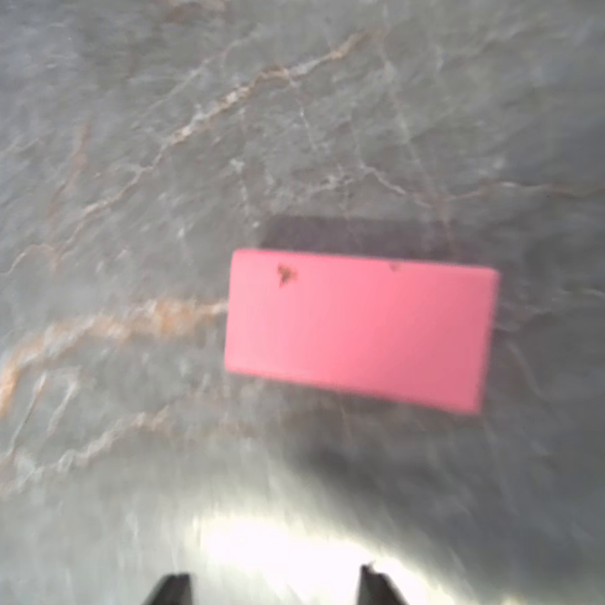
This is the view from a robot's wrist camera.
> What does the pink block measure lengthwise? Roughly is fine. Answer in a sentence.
It comes to about 0.06 m.
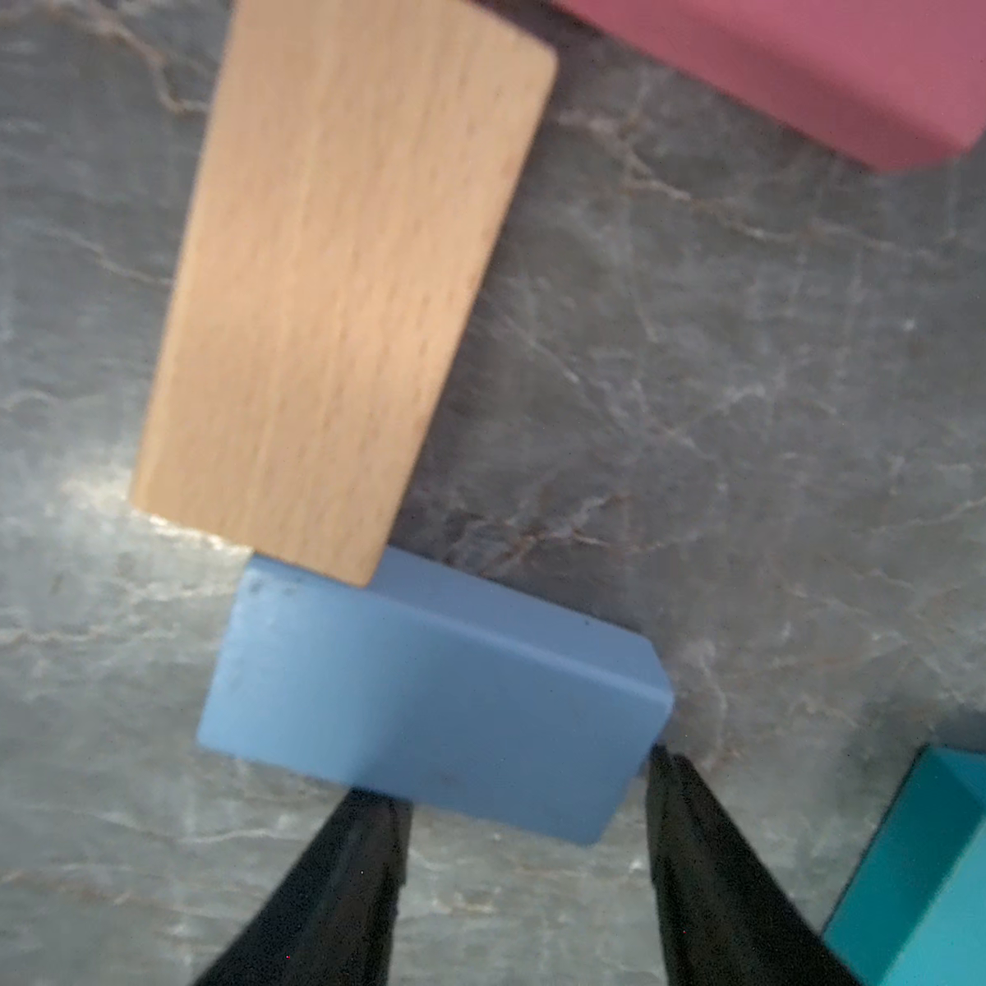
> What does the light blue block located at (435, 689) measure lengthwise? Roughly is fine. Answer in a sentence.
It comes to about 0.06 m.
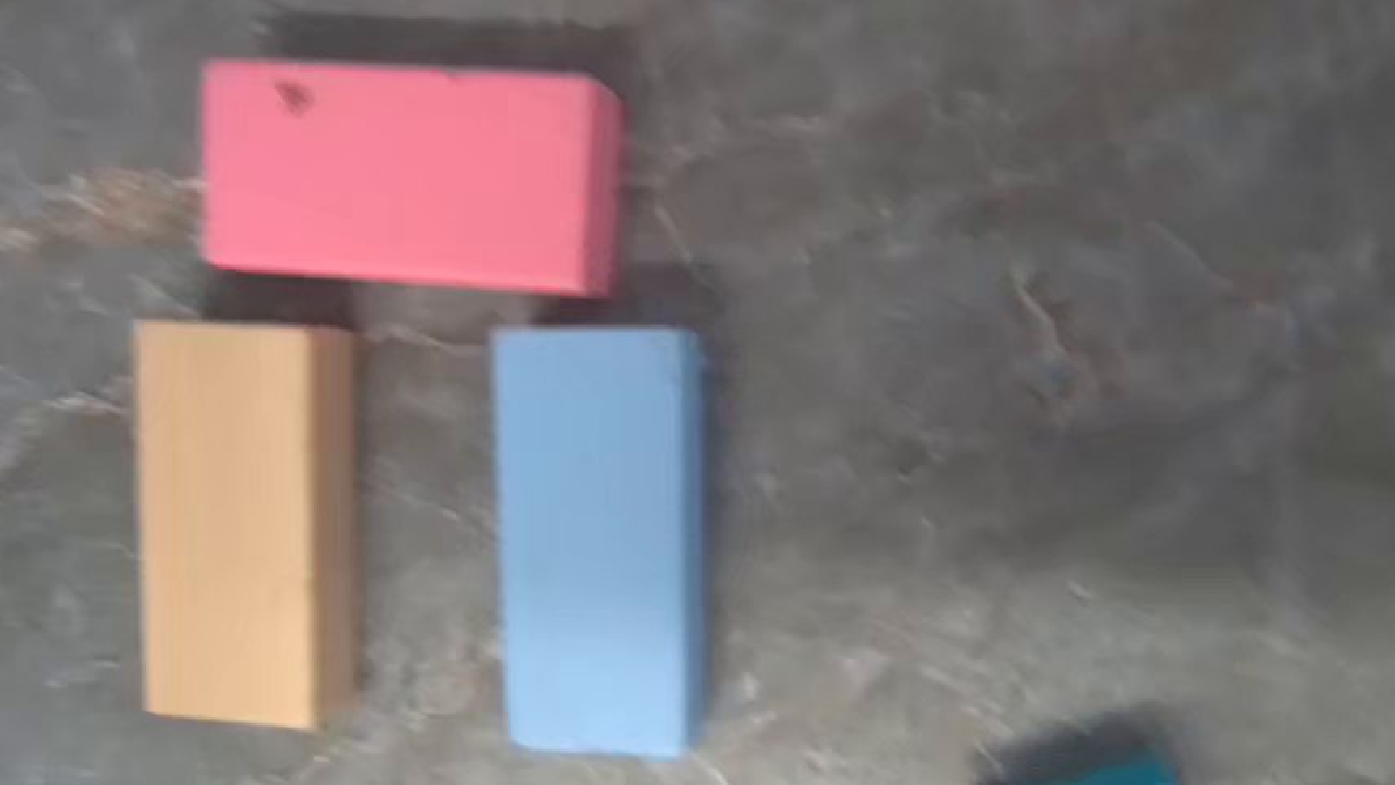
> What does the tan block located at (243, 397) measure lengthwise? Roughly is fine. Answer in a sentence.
It comes to about 0.06 m.
